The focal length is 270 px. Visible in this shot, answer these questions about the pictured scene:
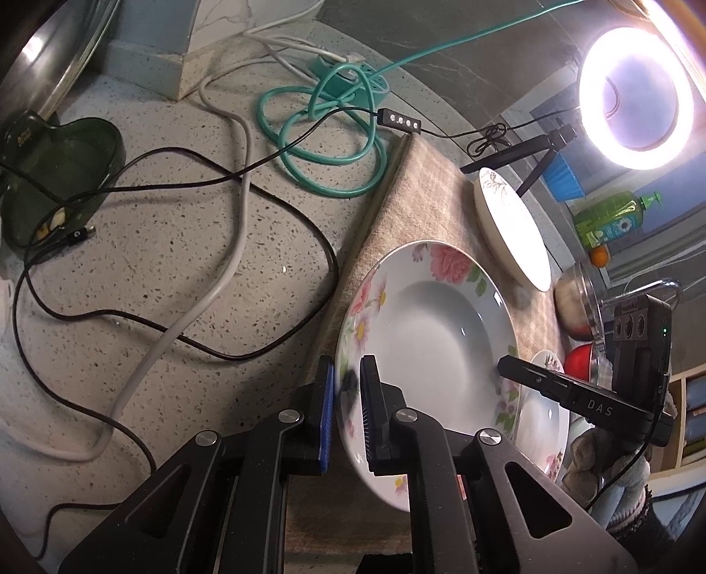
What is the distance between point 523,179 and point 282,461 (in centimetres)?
58.2

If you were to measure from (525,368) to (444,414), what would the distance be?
7.4 centimetres

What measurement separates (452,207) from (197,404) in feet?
0.94

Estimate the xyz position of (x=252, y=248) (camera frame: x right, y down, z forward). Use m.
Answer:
(-0.067, -0.031, 0.179)

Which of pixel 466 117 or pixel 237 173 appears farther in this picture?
pixel 466 117

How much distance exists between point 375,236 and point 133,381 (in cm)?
18.4

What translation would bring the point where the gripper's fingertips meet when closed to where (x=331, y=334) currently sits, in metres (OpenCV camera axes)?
(-0.010, -0.011, 0.025)

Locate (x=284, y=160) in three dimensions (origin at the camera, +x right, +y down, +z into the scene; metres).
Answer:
(-0.055, -0.112, 0.205)

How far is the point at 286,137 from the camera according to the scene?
210 mm

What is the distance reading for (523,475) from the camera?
50mm

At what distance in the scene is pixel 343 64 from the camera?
189 mm

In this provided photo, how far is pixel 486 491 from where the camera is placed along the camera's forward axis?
1.99 inches

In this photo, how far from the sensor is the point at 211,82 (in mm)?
198

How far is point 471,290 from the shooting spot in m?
0.19

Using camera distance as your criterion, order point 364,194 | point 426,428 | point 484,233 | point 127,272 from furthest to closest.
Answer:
1. point 484,233
2. point 364,194
3. point 127,272
4. point 426,428

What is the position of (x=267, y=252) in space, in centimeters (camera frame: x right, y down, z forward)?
(-5.8, -2.8, 18.4)

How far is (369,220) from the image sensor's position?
0.692ft

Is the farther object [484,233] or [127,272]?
[484,233]

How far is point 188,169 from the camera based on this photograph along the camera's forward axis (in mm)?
168

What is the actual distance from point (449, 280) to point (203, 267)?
170 mm

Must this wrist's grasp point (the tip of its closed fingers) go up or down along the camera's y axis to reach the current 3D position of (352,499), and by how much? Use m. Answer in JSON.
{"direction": "down", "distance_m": 0.093}

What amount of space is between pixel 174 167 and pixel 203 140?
0.129ft

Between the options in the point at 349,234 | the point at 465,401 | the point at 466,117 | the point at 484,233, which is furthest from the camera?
the point at 466,117

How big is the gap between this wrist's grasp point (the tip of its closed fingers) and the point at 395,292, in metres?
0.05

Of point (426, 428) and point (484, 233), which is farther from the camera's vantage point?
point (484, 233)

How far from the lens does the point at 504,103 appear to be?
0.32 meters

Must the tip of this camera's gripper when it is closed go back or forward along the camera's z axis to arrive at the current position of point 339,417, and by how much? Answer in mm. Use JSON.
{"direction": "back", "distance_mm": 23}
